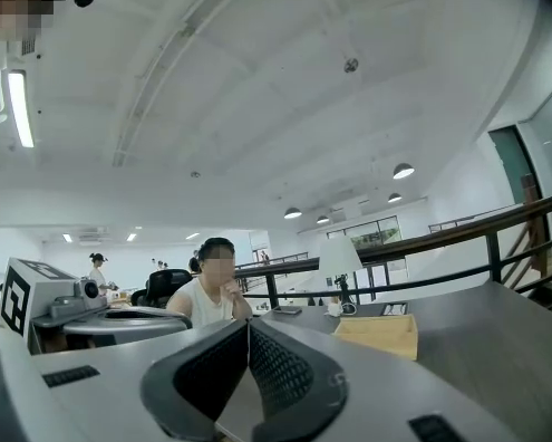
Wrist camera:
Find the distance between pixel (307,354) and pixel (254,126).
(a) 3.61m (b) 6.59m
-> a
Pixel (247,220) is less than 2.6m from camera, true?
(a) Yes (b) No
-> b
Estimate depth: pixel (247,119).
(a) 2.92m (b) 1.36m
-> a
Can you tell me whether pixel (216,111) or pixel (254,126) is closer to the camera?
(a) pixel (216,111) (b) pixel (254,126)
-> a
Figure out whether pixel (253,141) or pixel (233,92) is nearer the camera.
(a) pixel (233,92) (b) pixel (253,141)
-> a
